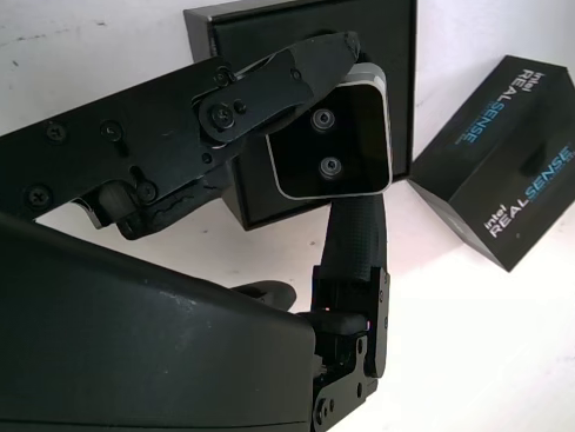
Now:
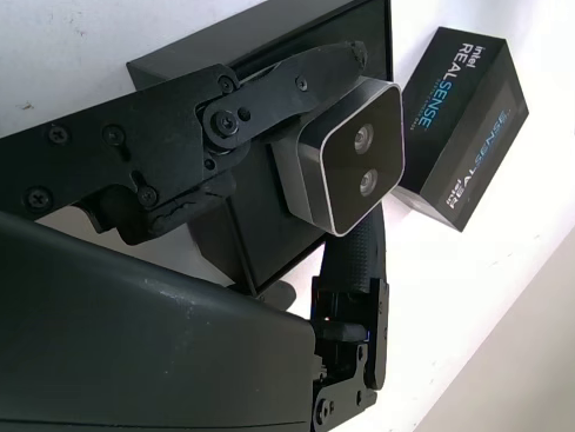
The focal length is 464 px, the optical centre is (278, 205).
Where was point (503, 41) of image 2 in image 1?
[564, 69]
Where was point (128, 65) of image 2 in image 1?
[185, 12]
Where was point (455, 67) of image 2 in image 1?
[511, 91]
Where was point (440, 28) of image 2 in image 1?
[507, 57]
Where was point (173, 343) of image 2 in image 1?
on the gripper
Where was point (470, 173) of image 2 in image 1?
[520, 204]
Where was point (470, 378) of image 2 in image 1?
out of view
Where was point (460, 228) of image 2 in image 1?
[507, 267]
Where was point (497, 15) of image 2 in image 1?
out of view
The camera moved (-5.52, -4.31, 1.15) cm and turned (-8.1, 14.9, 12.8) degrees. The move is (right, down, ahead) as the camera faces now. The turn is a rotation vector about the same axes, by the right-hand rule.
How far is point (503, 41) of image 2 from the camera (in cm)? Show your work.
In image 1: (564, 69)
Lens distortion: small
With the camera's turn undone = (564, 69) rotated by (8.1, -14.9, -12.8) degrees = (389, -32)
Shift in x = 389 - 503 = -114 px
Pixels from centre = 389 - 278 = 111 px
Depth = (focal length * move right - pixels from centre * move ahead) / shift = (464 * (-5.52) - 111 * 1.15) / (-114) = (-2561.28 - 127.65) / (-114) = -2688.93 / (-114) = 23.6 cm
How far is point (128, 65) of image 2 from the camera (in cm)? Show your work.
In image 1: (185, 12)
Lens distortion: small
With the camera's turn undone = (185, 12) rotated by (8.1, -14.9, -12.8) degrees = (-21, -51)
Shift in x = -21 - 128 = -149 px
Pixels from centre = -21 - 278 = -299 px
Depth = (focal length * move right - pixels from centre * move ahead) / shift = (464 * (-5.52) - (-299) * 1.15) / (-149) = (-2561.28 - (-343.85)) / (-149) = -2217.43 / (-149) = 14.9 cm
